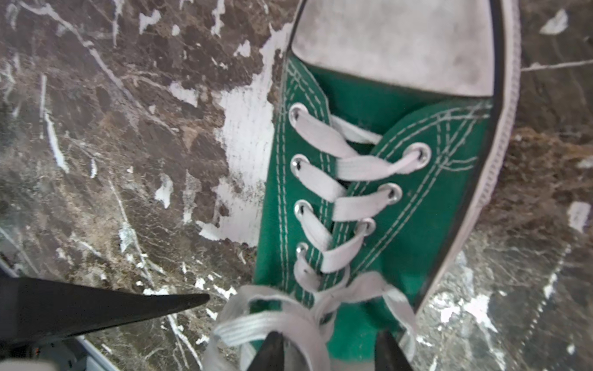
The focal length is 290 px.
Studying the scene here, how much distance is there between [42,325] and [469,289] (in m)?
0.173

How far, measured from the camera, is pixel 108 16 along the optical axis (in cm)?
20.9

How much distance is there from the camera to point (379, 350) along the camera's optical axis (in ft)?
0.278

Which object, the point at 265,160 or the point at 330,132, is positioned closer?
the point at 330,132

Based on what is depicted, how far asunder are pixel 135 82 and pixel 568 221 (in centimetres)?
25.3

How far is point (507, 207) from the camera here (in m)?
0.114

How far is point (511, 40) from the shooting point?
0.269 feet

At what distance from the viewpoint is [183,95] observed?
191 millimetres

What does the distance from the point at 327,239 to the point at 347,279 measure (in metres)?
0.018

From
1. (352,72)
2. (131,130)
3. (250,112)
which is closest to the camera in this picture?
(352,72)

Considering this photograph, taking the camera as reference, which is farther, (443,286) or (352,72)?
(443,286)

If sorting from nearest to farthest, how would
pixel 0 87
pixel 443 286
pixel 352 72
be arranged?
1. pixel 352 72
2. pixel 443 286
3. pixel 0 87

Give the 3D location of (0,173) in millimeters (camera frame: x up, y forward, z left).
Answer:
(12, 340, 305)

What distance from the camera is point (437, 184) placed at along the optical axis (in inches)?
3.89

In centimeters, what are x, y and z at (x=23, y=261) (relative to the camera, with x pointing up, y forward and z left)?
(-7.8, 36.1, 30.1)

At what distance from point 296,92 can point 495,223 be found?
0.326ft

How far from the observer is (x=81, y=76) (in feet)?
0.777

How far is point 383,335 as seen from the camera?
0.286ft

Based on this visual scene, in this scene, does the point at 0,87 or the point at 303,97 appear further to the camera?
the point at 0,87

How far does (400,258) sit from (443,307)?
0.158 feet

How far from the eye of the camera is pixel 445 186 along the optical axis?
0.098 metres

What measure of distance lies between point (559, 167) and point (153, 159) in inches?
9.18

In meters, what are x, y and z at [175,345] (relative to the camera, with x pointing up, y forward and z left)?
(-0.124, 0.256, 0.098)
